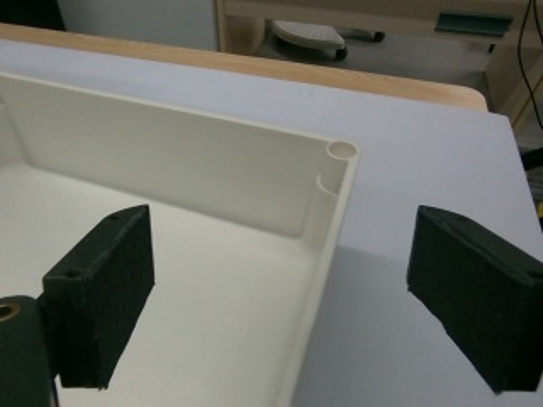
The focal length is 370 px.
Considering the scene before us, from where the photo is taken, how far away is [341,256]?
0.254m

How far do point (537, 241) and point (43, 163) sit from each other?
1.276ft

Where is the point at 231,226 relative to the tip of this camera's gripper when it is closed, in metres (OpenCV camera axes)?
(-0.031, 0.010, 0.157)

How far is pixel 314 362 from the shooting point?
20.1 cm

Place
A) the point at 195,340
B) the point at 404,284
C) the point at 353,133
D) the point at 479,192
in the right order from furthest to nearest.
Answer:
the point at 353,133, the point at 479,192, the point at 404,284, the point at 195,340

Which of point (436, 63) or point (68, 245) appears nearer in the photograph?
point (68, 245)

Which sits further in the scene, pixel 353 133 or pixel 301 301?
pixel 353 133

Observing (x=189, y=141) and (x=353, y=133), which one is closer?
(x=189, y=141)

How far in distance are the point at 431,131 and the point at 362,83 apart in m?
0.135

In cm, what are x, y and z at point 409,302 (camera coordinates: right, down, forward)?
(8.4, 6.1, 23.0)

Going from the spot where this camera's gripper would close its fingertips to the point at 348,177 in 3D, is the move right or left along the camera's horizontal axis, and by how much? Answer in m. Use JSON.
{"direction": "right", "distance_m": 0.037}

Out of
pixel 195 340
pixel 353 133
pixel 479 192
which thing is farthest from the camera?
pixel 353 133

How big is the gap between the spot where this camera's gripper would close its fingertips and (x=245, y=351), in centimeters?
11.8

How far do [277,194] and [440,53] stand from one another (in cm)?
207.8

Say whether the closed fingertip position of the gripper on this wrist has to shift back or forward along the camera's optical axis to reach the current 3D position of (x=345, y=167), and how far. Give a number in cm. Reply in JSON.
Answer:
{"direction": "forward", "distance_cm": 9.0}

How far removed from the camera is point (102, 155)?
10.96 inches

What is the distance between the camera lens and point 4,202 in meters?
0.275

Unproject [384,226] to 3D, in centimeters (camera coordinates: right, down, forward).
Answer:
(8.2, 1.7, 27.6)

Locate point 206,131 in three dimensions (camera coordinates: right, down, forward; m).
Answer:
(-0.043, -0.047, 0.238)

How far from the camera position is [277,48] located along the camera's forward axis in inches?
76.88

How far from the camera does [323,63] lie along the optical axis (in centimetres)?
183.4

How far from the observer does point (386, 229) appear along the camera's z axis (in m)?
0.273

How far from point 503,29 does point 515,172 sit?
3.897ft

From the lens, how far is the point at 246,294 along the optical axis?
0.752ft

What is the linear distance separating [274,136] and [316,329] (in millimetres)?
117

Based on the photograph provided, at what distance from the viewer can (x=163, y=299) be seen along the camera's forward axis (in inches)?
8.86

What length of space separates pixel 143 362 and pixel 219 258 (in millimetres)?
80
